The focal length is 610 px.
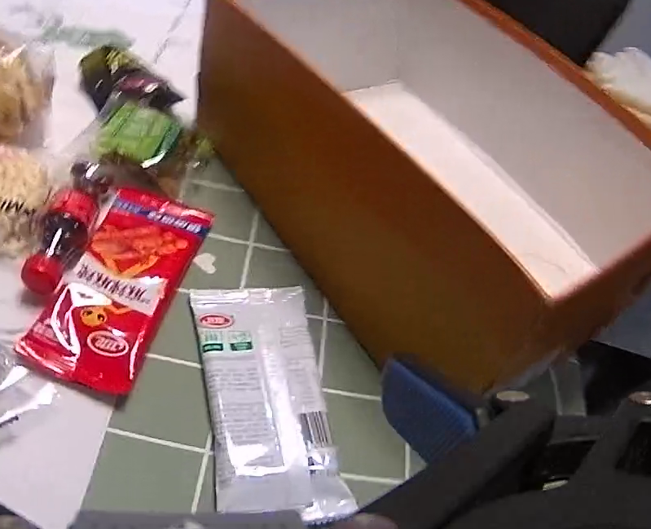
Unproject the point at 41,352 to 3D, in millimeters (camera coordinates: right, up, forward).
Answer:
(-139, -46, 279)

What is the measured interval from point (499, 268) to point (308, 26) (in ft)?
0.931

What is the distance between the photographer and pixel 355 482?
0.285m

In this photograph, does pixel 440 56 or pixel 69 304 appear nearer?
pixel 69 304

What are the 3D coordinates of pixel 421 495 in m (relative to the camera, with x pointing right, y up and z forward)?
(0.013, -0.028, 0.071)

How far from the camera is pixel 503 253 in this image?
0.240 m

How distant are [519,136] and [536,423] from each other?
41.2 centimetres

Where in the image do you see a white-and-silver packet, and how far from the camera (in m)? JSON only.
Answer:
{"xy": [263, 395], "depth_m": 0.293}

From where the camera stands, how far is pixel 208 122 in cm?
42.8

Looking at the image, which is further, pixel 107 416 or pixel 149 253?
pixel 149 253

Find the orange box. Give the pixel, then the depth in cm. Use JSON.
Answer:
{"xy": [426, 183], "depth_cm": 26.6}

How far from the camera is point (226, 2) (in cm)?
35.5

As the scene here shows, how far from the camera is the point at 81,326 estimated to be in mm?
294

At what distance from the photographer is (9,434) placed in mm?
253

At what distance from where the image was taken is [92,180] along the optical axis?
0.351 metres

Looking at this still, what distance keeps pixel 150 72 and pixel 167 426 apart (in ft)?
0.909

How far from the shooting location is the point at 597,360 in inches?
32.89

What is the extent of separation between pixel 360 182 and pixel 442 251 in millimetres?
60

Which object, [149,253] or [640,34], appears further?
[640,34]
